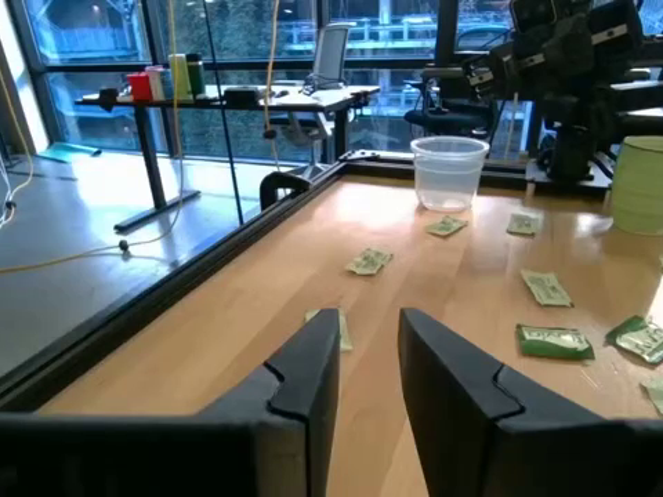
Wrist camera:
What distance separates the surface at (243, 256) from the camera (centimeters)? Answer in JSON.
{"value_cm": 51.9}

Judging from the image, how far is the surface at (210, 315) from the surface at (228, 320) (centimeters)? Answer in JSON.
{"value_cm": 2.0}

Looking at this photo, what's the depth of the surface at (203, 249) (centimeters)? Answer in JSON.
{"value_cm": 49.6}

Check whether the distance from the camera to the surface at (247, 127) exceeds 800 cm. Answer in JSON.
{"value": false}

